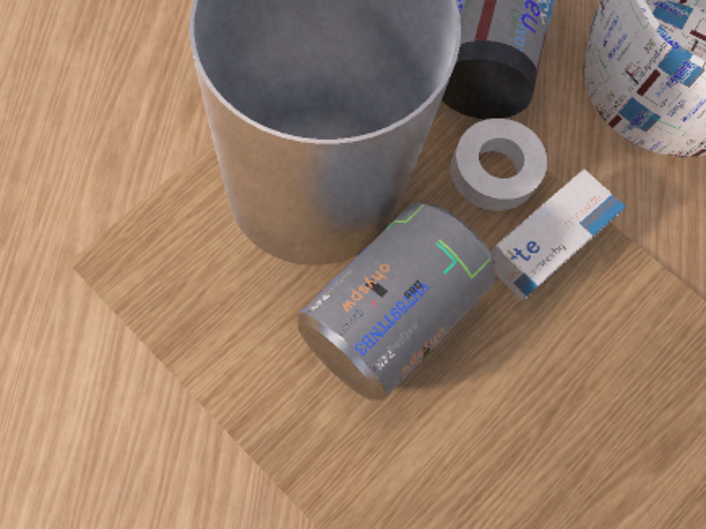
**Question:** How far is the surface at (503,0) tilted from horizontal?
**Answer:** ~8 degrees.

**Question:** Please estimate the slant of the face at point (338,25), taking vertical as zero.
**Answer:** ~1 degree.

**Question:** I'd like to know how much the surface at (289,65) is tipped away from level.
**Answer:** ~88 degrees.

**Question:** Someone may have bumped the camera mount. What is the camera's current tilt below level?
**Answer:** ~69 degrees.

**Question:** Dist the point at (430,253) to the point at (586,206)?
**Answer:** ~13.2 centimetres.

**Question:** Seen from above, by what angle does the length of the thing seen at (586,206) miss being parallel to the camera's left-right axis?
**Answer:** ~42 degrees.

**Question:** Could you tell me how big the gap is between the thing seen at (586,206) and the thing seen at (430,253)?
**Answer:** ~2.0 centimetres.

